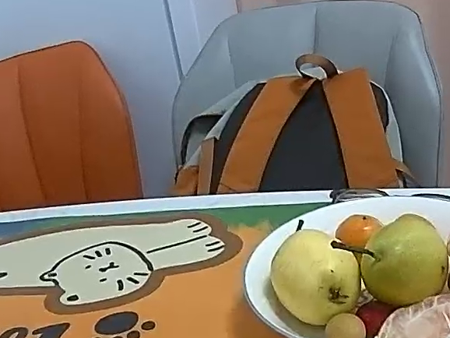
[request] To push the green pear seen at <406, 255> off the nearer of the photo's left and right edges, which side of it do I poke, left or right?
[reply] left
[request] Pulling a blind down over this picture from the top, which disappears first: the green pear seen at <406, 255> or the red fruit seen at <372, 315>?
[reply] the green pear
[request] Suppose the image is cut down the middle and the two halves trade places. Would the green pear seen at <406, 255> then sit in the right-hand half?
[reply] no
